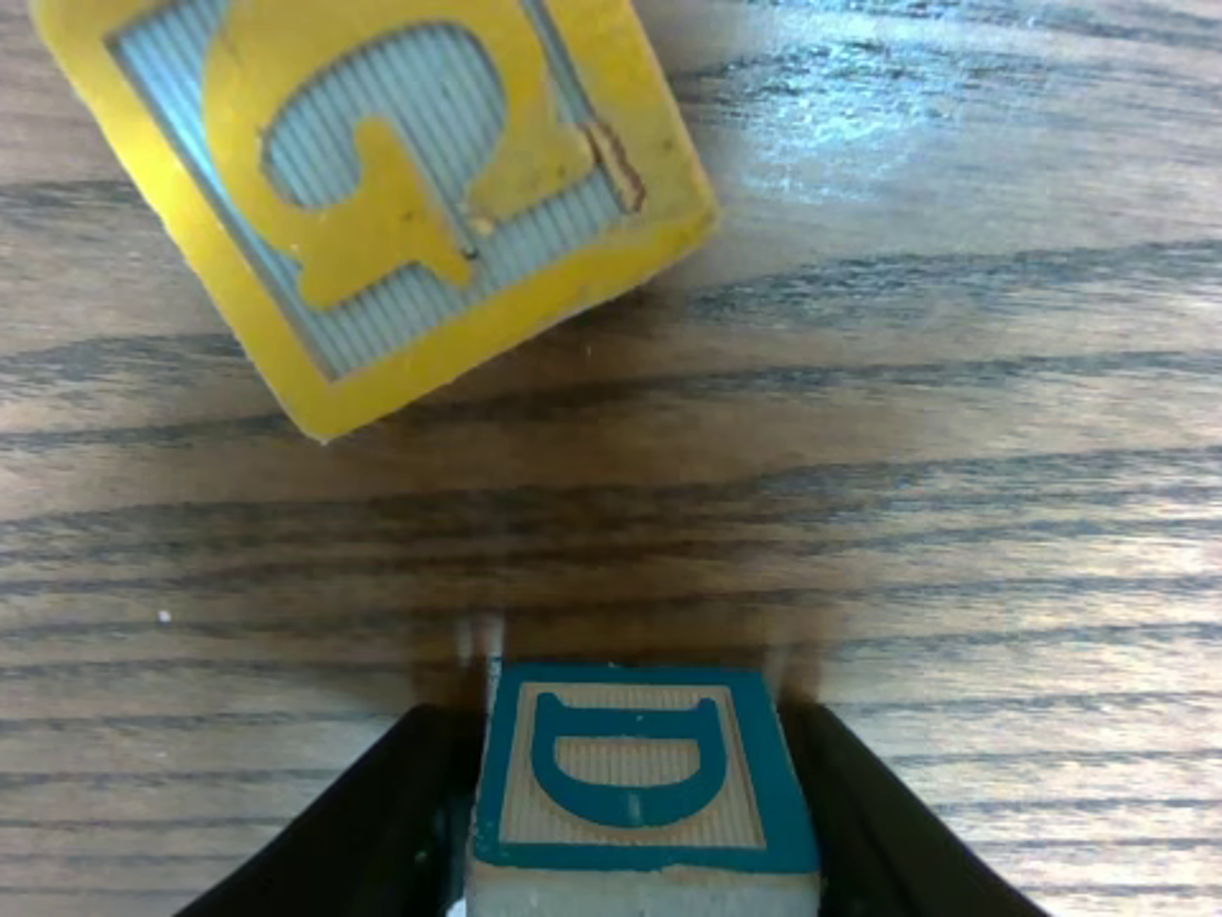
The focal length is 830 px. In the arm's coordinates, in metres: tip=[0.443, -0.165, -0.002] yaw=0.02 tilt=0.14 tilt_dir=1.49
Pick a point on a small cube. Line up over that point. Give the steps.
Small cube: at (645, 780)
Spot straight below the gripper: (593, 739)
Error right in the picture: about 0.004 m
Error up in the picture: about 0.010 m, ignoring height (the point only appears below the landing spot because of the viewpoint)
Picture right, in the arm's axes = (cos(yaw), sin(yaw)) = (cos(0.02), sin(0.02)) = (1.000, 0.020)
Picture up, in the arm's axes = (-sin(yaw), cos(yaw)) = (-0.020, 1.000)
Move = error right * picture right + error up * picture up = 0.004 * (1.000, 0.020) + 0.010 * (-0.020, 1.000) = (0.004, 0.010) m
Goal = tip + move = (0.443, -0.165) + (0.004, 0.010) = (0.447, -0.155) m
Distance to move = sqrt(0.004^2 + 0.010^2) = 0.011 m
Lined up before moving (within 0.02 m)? 0.011 < 0.02, so yes
